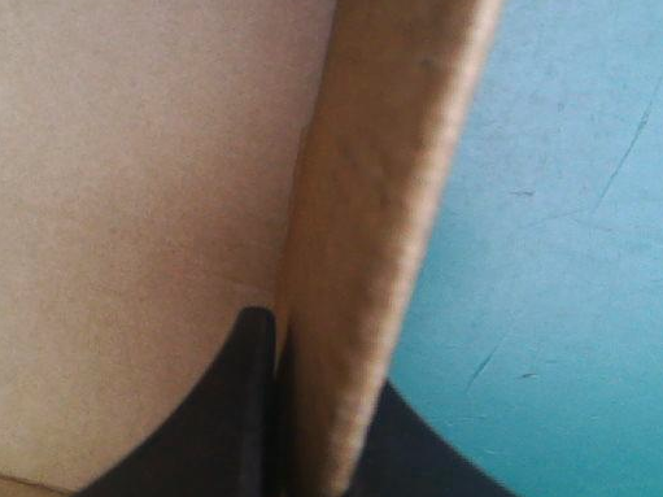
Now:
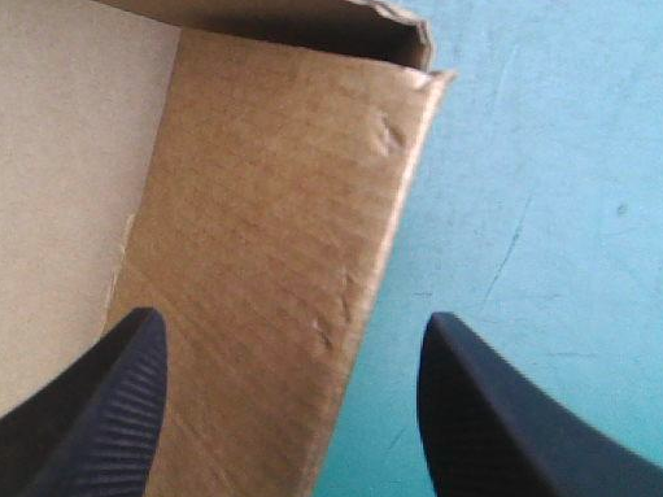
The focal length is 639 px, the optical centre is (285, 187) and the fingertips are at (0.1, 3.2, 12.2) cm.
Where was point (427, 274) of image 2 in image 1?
[529, 169]
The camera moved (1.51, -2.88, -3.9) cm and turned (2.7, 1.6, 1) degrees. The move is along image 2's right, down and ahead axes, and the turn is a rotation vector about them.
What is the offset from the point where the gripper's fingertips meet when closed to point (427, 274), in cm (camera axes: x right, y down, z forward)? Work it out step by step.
Match in image 1: (529, 169)
Lens distortion: small
Corrected for the turn = (529, 169) rotated by (-2.7, -1.6, -1) degrees = (509, 195)
Parallax in x = 509 - 427 = 82 px
Pixels from centre = 509 - 285 = 224 px
Depth = (focal length * move right - pixels from centre * move ahead) / parallax = (639 * 1.51 - 224 * (-3.9)) / 82 = (964.89 - (-873.6)) / 82 = 1838.49 / 82 = 22.4 cm
Right of the camera = (x - centre x) * depth / focal length = (427 - 285) * 22.4 / 639 = 5.0 cm
Down from the camera = (y - centre y) * depth / focal length = (274 - 187) * 22.4 / 639 = 3.0 cm
From the fingertips = (right, down, depth) - fingertips = (5.0, 3.0, 22.4) - (0.1, 3.2, 12.2) = (4.9, -0.2, 10.2) cm
If I closed now, would that point be between the fingertips? no
